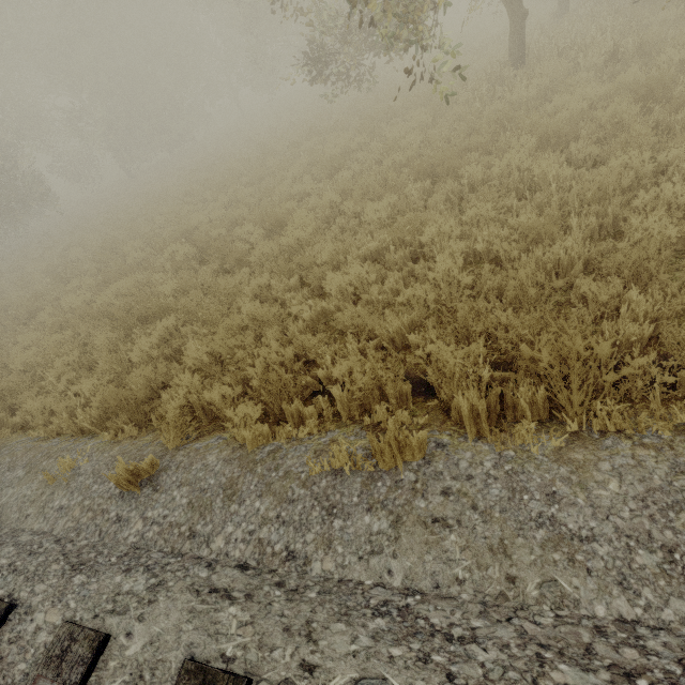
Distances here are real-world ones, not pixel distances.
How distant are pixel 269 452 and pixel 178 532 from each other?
1.00 metres

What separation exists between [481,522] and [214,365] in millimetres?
4226

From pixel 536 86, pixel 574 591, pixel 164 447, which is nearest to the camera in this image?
pixel 574 591

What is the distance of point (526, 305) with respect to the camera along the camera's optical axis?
3844mm

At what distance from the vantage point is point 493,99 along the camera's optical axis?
8086 mm

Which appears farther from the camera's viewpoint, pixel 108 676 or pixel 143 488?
pixel 143 488

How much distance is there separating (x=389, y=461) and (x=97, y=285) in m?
11.6

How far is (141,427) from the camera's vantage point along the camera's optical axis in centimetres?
495

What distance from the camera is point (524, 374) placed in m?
3.25

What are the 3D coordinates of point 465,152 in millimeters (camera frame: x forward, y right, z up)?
(7594, 2717, 4212)

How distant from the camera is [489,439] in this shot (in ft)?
8.95

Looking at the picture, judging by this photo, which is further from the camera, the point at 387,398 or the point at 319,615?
the point at 387,398

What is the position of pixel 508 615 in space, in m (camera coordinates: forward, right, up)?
(1.84, 0.90, -1.47)

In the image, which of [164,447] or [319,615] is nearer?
[319,615]

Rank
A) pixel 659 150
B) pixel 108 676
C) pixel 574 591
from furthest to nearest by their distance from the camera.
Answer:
pixel 659 150 → pixel 108 676 → pixel 574 591

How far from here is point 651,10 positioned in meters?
8.67

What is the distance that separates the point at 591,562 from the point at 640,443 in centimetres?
94

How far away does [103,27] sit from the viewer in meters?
23.5

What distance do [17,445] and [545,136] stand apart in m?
10.4

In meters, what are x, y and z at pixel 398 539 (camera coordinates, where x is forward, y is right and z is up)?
(2.32, 0.38, -1.34)

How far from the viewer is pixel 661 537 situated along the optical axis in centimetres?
186

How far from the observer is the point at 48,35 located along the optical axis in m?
21.1
